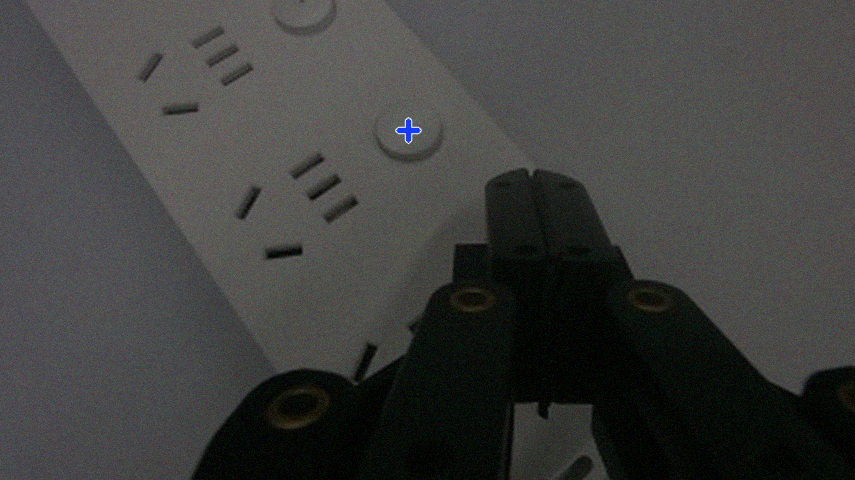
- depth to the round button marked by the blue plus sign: 11 centimetres
